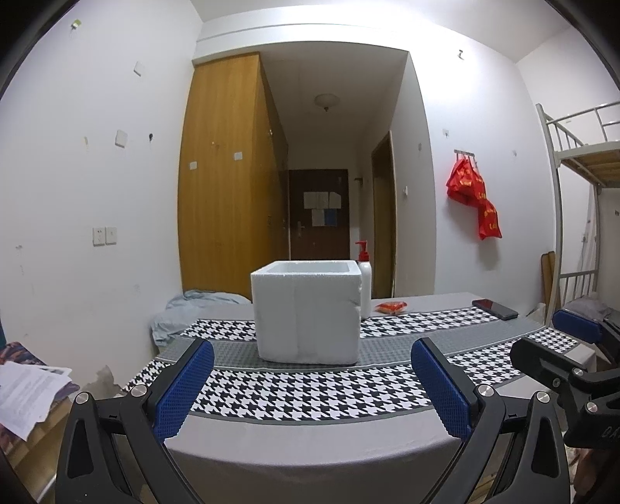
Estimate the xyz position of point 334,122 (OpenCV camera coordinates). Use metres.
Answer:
(0.332, -2.147, 2.993)

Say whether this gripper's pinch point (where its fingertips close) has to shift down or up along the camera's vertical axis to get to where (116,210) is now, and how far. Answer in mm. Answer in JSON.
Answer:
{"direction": "up", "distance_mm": 340}

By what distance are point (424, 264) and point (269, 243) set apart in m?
1.435

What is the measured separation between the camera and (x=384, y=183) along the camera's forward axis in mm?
2845

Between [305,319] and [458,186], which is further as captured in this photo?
[458,186]

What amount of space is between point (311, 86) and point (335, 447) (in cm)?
283.9

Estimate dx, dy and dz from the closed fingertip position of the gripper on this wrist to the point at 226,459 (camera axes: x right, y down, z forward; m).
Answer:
(-0.091, 0.168, 0.054)

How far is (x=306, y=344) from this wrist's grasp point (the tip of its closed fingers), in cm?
27.3

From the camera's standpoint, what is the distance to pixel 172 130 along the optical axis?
1306mm

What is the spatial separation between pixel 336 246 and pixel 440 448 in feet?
13.156

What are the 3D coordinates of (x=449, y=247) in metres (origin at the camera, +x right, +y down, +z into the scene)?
(0.971, -0.157, 1.485)

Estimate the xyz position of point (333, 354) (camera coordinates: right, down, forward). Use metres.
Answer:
(0.036, 0.144, 0.387)

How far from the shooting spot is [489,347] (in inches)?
14.61

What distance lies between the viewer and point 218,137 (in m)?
1.467

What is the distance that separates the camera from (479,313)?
56.3cm

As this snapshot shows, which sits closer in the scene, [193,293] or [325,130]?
[193,293]

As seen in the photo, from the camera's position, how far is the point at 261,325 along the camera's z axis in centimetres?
39.2

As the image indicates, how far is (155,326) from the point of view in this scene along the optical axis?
116.5cm

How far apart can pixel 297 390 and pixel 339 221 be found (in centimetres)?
391.8

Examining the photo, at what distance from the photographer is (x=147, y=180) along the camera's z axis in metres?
1.141

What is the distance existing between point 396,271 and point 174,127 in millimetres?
2381

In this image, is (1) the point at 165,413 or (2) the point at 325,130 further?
(2) the point at 325,130

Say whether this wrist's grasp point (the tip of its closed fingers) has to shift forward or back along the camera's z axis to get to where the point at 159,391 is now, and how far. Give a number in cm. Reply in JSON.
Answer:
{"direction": "back", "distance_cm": 6.6}

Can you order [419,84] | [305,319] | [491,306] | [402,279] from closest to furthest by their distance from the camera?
[305,319] → [491,306] → [419,84] → [402,279]

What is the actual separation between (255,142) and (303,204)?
2461 millimetres

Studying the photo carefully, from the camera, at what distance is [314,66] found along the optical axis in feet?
5.438

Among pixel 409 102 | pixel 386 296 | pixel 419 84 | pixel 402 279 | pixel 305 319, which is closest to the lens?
pixel 305 319
